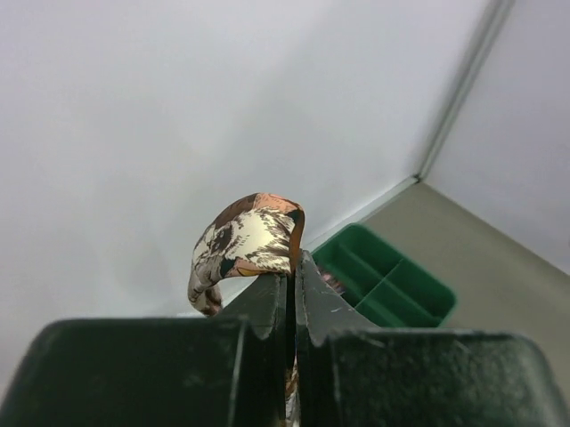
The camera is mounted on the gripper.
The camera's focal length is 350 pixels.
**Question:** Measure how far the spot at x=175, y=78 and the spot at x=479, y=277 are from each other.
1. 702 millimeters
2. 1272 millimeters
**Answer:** 1

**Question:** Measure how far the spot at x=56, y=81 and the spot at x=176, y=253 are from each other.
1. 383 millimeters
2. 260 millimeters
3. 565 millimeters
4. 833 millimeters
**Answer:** 2

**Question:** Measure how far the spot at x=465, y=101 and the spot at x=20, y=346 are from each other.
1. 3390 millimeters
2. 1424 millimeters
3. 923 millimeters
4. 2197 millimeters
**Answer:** 3

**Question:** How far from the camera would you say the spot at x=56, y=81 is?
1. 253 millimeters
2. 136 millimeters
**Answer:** 1

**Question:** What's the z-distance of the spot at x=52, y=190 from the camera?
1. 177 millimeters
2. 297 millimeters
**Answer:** 2

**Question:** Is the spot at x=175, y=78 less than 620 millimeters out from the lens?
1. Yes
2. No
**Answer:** 1

